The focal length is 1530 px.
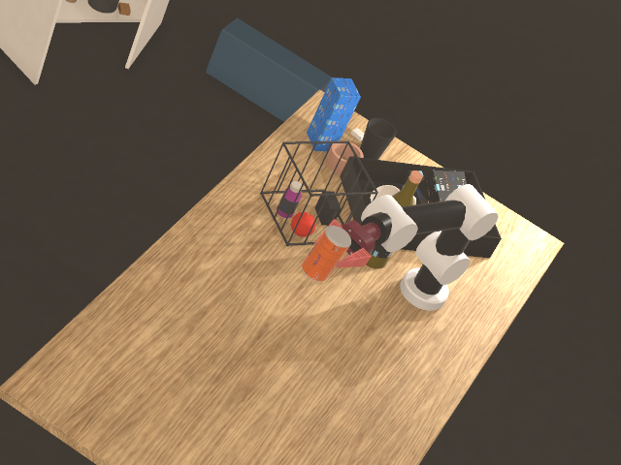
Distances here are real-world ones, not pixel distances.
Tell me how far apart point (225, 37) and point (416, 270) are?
6.820ft

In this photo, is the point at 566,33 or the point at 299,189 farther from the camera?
the point at 566,33

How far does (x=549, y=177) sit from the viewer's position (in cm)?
613.4

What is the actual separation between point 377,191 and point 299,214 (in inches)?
10.04

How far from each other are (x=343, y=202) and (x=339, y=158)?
7.08 inches

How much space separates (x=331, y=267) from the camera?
11.197 ft

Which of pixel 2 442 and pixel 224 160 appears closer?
pixel 2 442

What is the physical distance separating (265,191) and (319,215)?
0.155m

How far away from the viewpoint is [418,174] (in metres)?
3.742

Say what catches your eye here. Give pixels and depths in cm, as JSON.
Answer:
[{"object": "can", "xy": [326, 253], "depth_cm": 338.2}]

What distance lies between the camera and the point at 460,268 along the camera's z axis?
379.7 centimetres

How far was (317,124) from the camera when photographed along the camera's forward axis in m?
4.152

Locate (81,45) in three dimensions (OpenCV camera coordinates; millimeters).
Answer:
(-853, -701, 5701)

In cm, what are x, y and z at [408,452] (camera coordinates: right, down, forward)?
(22.3, 50.5, 349.0)

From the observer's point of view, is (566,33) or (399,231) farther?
(566,33)

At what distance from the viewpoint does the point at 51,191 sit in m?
5.085

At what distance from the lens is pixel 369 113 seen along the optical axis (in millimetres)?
6019

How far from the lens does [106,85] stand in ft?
18.304
